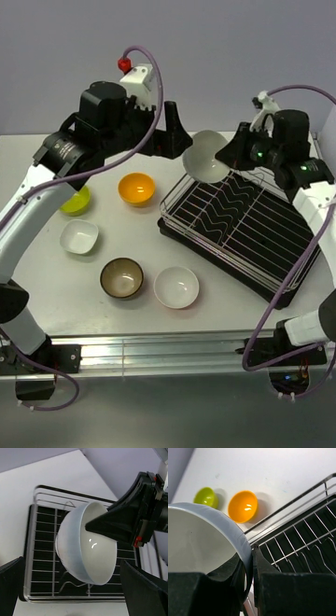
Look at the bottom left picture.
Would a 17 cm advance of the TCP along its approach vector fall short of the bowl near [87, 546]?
No.

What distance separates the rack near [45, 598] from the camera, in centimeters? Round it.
44

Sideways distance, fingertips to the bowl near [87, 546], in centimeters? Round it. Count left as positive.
-2

